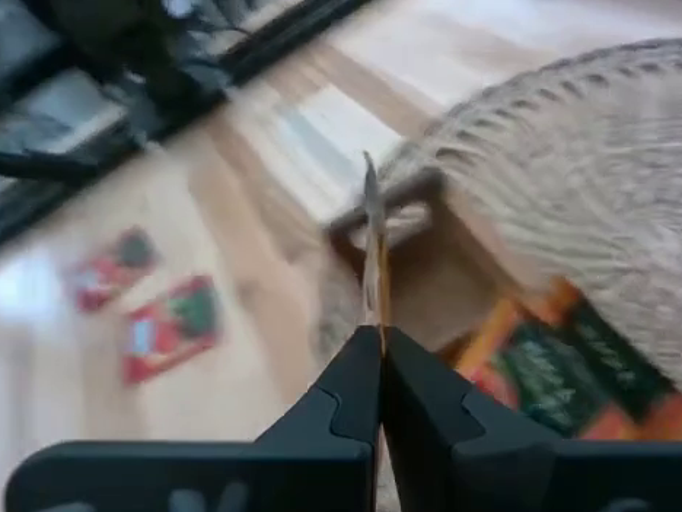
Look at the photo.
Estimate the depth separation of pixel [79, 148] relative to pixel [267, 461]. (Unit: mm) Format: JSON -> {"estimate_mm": 521}
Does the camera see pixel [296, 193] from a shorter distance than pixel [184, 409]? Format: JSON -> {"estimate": false}
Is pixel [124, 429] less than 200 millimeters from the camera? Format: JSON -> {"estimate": false}
